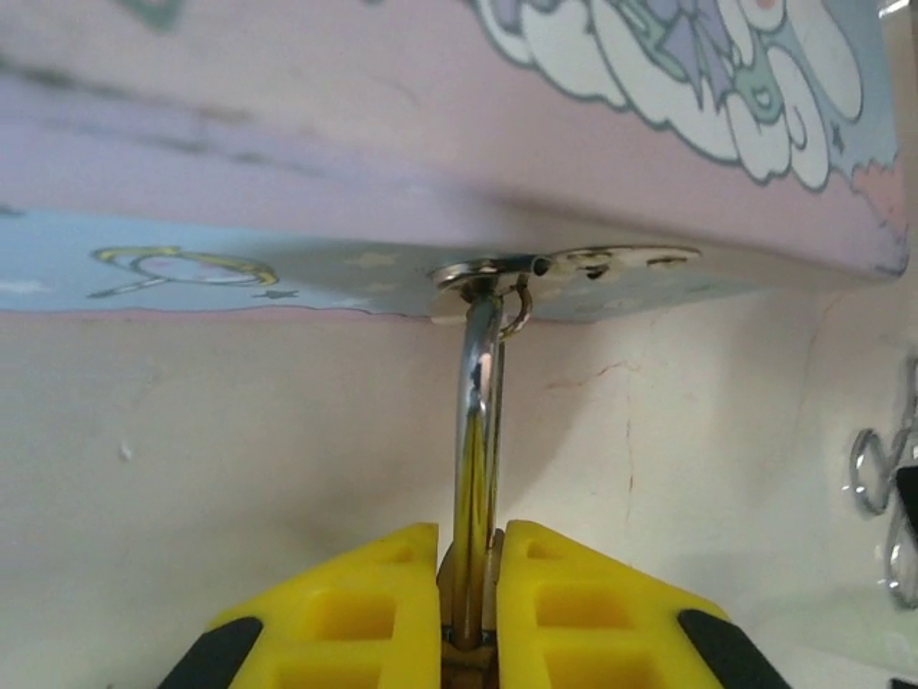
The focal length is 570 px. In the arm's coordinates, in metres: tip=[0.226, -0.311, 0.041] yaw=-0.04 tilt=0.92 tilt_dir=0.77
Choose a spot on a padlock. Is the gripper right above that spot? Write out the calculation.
Padlock: at (478, 416)
Spot straight below the gripper: (379, 534)
Error right in the image ≈ -0.019 m (as if seen from straight overhead; perspective puts the point's pixel right of the landing spot)
Error up in the image ≈ 0.021 m
Image right, in the arm's axes = (cos(yaw), sin(yaw)) = (cos(-0.04), sin(-0.04)) = (0.999, -0.040)
Image up, in the arm's axes = (-sin(yaw), cos(yaw)) = (0.040, 0.999)
Move = error right × image right + error up × image up = -0.019 × (0.999, -0.040) + 0.021 × (0.040, 0.999) = (-0.018, 0.022) m
Target = tip + move = (0.226, -0.311) + (-0.018, 0.022) = (0.208, -0.289) m
Distance to move = √((-0.018)² + 0.022²) = 0.028 m
Lined up (within 0.02 m)? 0.028 ≥ 0.02, so no
